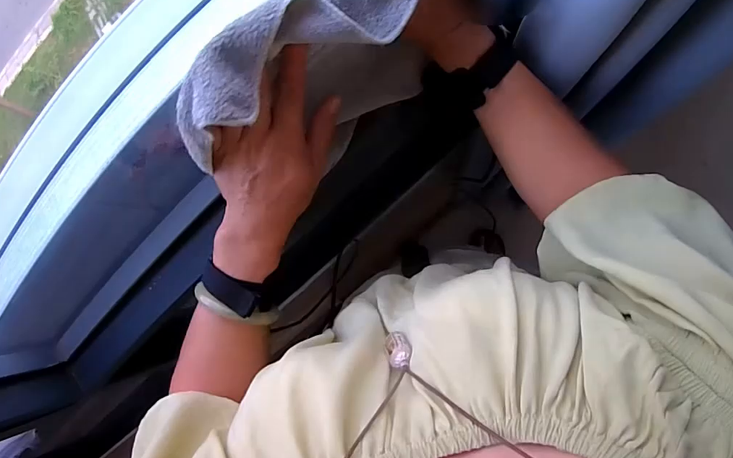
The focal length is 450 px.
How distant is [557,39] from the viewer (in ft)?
1.011

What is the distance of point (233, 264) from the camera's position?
345mm

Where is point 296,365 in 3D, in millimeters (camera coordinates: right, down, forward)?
(-40, 79, 246)

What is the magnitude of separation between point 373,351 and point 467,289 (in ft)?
0.231

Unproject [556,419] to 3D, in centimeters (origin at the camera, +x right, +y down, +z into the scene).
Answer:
(8.0, 8.4, 16.6)

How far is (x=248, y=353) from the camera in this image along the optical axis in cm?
36.1

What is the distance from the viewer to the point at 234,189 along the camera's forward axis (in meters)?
0.330

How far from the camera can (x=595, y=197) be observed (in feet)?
0.924

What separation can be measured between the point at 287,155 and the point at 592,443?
26.4cm

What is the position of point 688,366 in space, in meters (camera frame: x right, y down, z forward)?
(0.143, 0.068, 0.156)

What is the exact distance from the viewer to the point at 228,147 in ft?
1.018

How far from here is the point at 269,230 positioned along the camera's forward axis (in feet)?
1.112

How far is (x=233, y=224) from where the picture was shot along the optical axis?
13.33 inches

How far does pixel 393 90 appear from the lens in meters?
0.395
